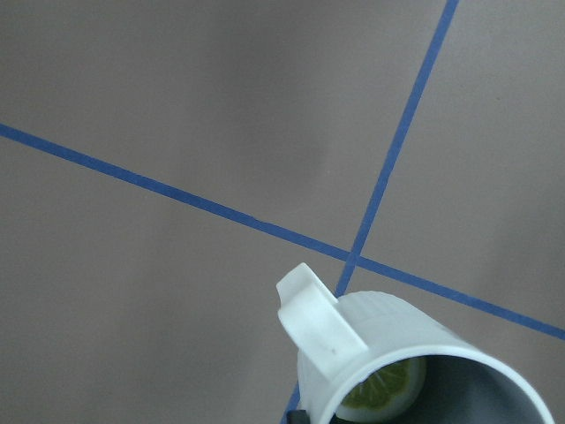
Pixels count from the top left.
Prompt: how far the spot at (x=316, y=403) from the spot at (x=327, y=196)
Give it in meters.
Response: 0.248

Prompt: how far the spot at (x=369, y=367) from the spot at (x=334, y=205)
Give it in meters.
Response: 0.251

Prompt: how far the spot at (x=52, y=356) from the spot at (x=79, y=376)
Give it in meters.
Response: 0.031

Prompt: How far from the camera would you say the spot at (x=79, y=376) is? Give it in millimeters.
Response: 385

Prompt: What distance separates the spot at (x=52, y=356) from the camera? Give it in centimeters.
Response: 38.1

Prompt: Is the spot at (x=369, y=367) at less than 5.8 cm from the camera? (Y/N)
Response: N

